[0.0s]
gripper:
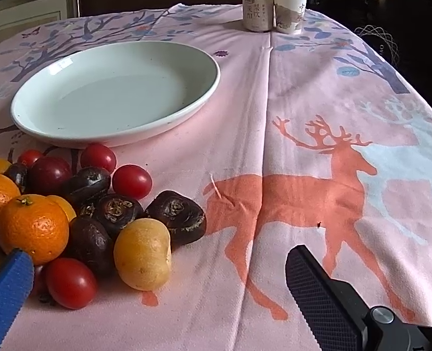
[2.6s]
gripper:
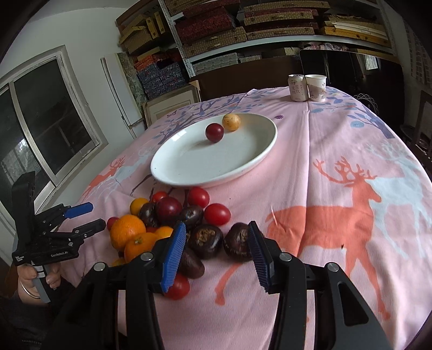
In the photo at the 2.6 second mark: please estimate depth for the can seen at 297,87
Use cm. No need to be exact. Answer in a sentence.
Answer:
The camera is separated from the can seen at 297,87 by 42 centimetres.
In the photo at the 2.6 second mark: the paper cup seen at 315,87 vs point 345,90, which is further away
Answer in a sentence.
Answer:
When the paper cup seen at 315,87 and point 345,90 are compared by camera distance, the farther is point 345,90.
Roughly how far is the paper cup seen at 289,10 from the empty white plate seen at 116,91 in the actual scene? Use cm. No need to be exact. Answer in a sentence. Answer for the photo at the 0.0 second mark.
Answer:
In the real scene, the paper cup seen at 289,10 and the empty white plate seen at 116,91 are separated by 39 centimetres, point to point.
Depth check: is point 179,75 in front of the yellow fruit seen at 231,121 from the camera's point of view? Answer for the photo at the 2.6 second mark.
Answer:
No.
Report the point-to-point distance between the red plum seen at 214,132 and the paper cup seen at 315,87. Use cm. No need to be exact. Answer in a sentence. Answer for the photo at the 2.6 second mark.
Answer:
The segment joining the red plum seen at 214,132 and the paper cup seen at 315,87 has a length of 37 centimetres.
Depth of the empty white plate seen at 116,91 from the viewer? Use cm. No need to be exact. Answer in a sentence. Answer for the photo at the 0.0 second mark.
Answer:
Along the camera's viewing axis, the empty white plate seen at 116,91 is 38 centimetres out.
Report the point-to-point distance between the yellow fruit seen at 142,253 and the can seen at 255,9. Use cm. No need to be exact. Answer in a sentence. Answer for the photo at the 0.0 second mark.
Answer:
The actual distance between the yellow fruit seen at 142,253 and the can seen at 255,9 is close to 56 centimetres.
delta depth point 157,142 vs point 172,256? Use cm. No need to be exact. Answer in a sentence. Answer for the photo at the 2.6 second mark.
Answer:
Depth-wise, point 157,142 exceeds point 172,256 by 43 centimetres.
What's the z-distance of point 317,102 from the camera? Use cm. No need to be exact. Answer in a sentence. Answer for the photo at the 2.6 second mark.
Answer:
From the lens, point 317,102 is about 41 centimetres away.
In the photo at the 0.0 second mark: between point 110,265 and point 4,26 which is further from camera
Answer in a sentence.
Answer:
Between point 110,265 and point 4,26, the object deeper in the scene is point 4,26.
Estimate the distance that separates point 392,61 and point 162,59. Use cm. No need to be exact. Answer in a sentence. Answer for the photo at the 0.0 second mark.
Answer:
Point 162,59 lies at a distance from point 392,61 of about 129 centimetres.
